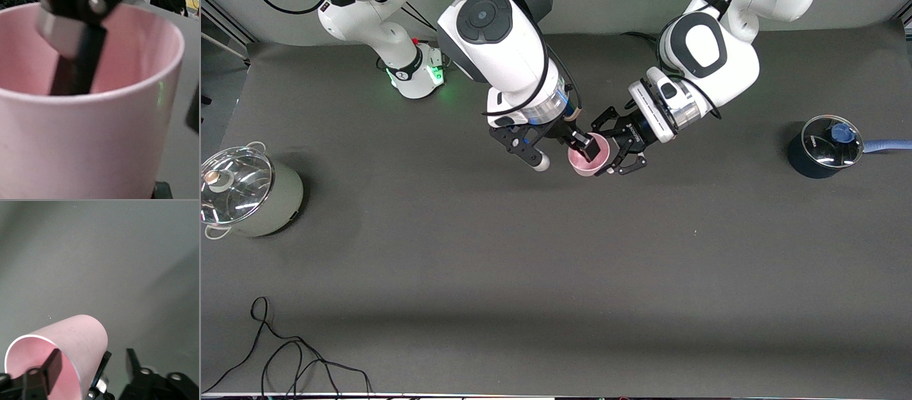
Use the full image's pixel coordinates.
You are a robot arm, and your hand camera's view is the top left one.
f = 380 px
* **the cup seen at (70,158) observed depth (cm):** 9.8
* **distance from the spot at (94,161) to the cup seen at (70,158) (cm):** 0.6
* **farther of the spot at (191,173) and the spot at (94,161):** spot at (191,173)
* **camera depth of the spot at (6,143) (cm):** 10.0
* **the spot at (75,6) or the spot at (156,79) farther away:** spot at (75,6)
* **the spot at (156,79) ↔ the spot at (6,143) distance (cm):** 4.3
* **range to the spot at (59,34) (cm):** 13.1
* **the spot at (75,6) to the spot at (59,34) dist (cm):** 1.3
